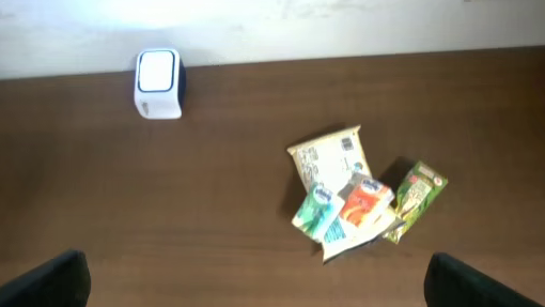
point [264, 67] camera distance: 76.6 cm
line length point [344, 79] to point [139, 98]: 42.4 cm
measured distance point [264, 67] to point [448, 284]: 71.6 cm
camera range to point [448, 284]: 8.7 cm
